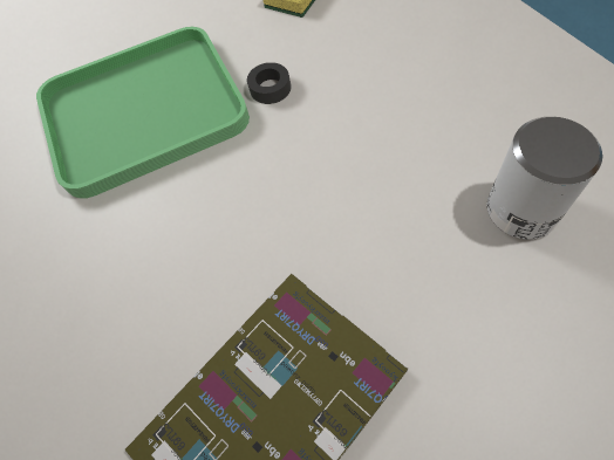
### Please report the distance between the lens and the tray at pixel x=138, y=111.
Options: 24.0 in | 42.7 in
24.0 in

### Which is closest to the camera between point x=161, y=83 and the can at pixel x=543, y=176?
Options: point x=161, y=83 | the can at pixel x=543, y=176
the can at pixel x=543, y=176

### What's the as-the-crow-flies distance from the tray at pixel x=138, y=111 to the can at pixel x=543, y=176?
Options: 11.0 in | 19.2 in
19.2 in

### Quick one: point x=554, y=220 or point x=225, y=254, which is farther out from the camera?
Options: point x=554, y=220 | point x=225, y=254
point x=225, y=254

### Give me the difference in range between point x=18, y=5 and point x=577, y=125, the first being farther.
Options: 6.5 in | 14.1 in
14.1 in

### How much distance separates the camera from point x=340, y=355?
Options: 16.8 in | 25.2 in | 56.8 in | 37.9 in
16.8 in

